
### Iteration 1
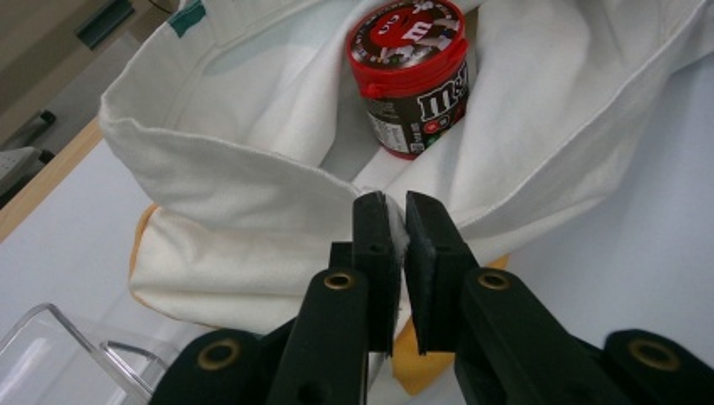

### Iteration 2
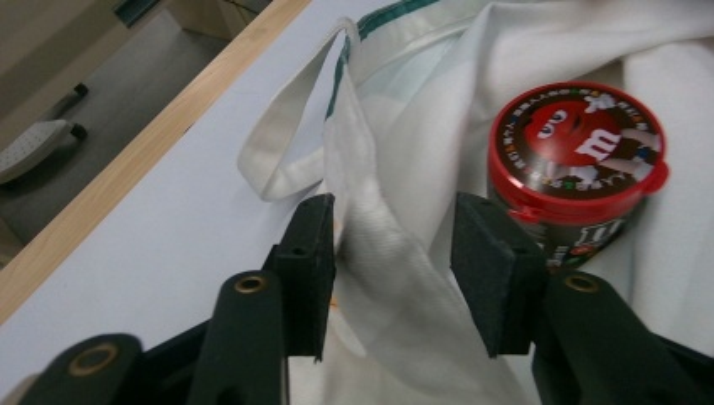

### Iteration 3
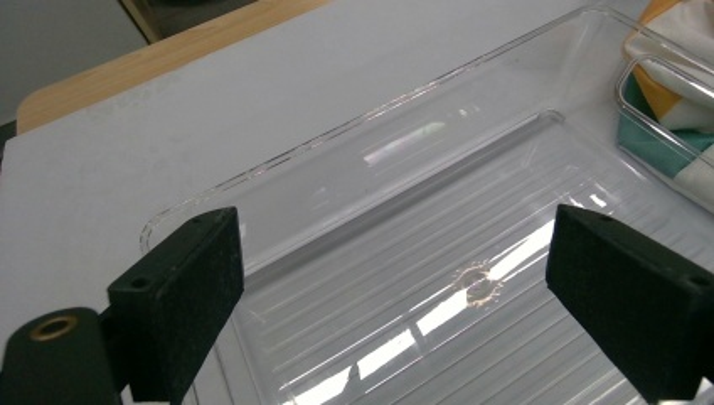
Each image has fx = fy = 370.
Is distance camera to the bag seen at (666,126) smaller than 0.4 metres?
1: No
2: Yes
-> 2
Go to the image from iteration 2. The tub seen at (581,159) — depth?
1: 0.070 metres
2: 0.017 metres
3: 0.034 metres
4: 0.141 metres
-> 4
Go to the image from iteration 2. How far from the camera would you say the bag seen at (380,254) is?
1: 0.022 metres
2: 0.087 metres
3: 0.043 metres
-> 2
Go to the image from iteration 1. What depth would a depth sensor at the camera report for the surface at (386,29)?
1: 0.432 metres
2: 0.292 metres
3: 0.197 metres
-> 3
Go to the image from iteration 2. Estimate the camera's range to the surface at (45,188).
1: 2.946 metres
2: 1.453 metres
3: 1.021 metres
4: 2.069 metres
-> 2
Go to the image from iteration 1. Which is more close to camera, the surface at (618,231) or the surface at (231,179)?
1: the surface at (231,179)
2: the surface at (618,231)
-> 1
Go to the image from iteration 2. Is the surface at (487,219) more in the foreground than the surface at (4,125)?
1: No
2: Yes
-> 2
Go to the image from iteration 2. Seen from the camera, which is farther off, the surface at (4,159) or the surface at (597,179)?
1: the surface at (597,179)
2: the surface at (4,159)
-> 2
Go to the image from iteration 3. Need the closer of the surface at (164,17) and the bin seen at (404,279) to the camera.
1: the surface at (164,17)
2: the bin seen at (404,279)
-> 2
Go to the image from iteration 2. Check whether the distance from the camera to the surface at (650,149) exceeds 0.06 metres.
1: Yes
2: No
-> 1
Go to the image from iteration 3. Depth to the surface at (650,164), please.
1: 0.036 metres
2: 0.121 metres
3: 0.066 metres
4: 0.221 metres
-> 4
